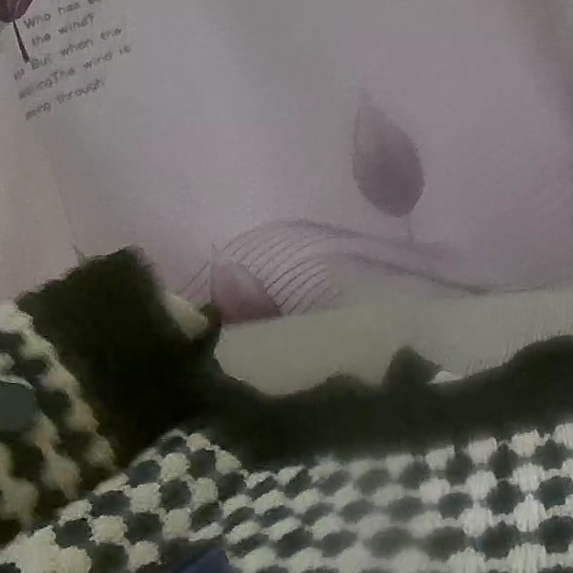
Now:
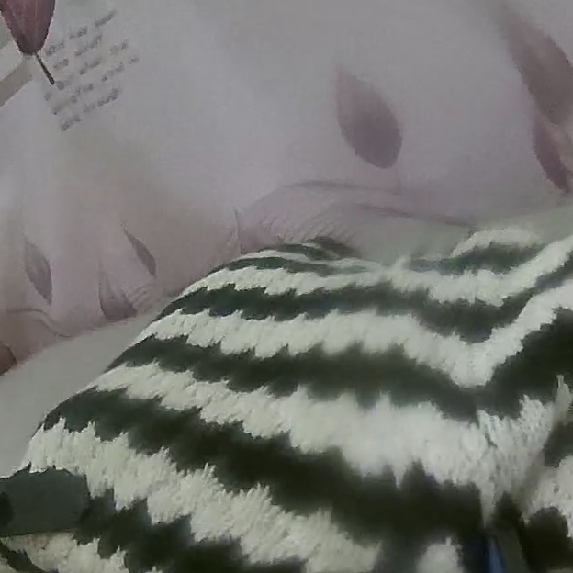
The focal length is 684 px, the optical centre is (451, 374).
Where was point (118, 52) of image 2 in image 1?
[109, 37]
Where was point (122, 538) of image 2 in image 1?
out of view
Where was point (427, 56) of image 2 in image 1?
[471, 99]
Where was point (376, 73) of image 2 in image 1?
[408, 110]
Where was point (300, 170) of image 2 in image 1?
[296, 207]
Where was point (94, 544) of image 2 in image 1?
out of view
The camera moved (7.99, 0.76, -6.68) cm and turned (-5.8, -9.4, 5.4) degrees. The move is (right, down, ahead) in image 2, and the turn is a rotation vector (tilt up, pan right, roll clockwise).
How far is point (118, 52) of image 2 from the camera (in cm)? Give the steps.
In image 1: (109, 37)
Lens distortion: too large to triangulate
Depth ~ 49.4 cm
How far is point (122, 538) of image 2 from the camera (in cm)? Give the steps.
In image 1: out of view, so can't triangulate
Depth ~ 16.0 cm
